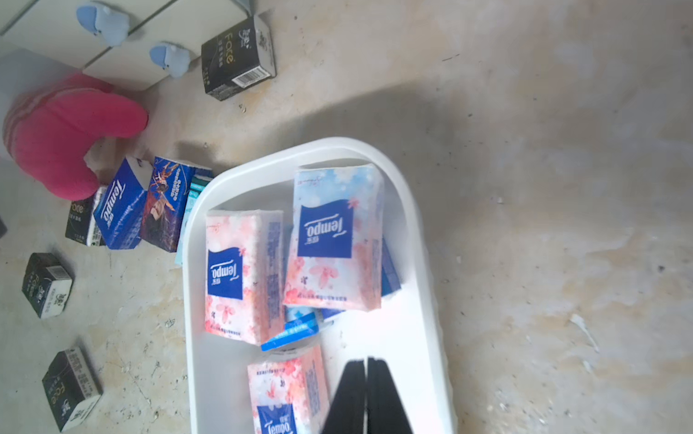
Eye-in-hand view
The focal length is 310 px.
Seen from the camera, the surface at (x=497, y=413) lies at a depth of 19 centimeters.
Of the surface at (x=425, y=361) and the surface at (x=78, y=267), the one in front from the camera's view is the surface at (x=425, y=361).
The estimated depth of the surface at (x=97, y=60) from the camera is 29 centimeters.
Of the surface at (x=86, y=271) and the surface at (x=20, y=276), the shallower in depth is the surface at (x=86, y=271).
The camera is separated from the surface at (x=115, y=188) by 31 centimeters.
The real-world distance between the surface at (x=97, y=60) and the surface at (x=497, y=413) is approximately 42 centimeters.
The distance of the surface at (x=78, y=267) from the surface at (x=115, y=188) is about 15 centimeters.
